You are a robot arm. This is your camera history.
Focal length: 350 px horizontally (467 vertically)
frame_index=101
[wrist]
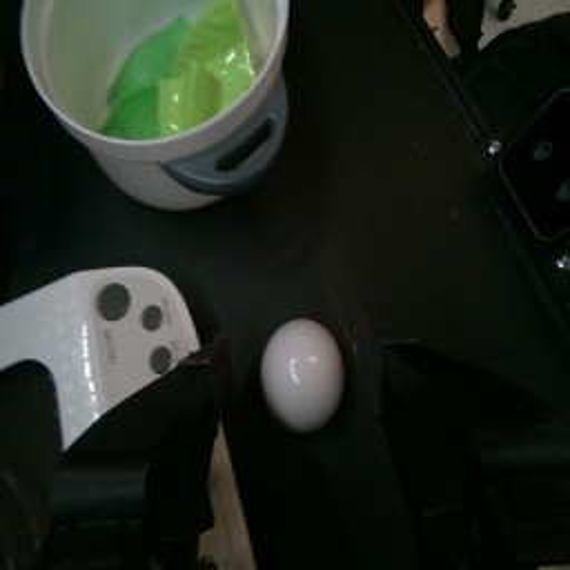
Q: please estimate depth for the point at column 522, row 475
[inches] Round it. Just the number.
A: 3
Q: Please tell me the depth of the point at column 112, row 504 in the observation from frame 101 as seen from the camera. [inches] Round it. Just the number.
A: 3
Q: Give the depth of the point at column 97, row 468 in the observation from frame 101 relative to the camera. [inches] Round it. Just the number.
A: 3
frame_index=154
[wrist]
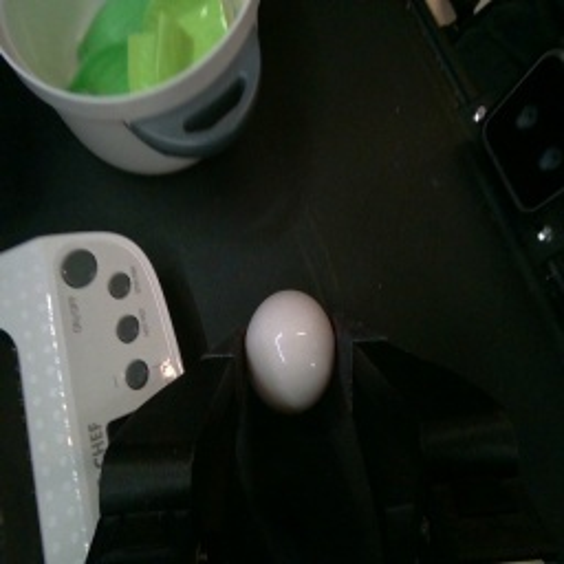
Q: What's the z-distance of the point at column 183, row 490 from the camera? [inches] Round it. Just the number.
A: 3
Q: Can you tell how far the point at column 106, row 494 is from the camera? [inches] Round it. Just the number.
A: 3
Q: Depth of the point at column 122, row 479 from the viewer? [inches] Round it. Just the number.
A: 3
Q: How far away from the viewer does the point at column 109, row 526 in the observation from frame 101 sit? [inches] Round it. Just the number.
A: 3
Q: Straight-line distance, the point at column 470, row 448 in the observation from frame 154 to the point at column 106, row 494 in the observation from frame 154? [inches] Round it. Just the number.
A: 3
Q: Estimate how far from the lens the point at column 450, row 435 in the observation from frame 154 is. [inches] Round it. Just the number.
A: 3
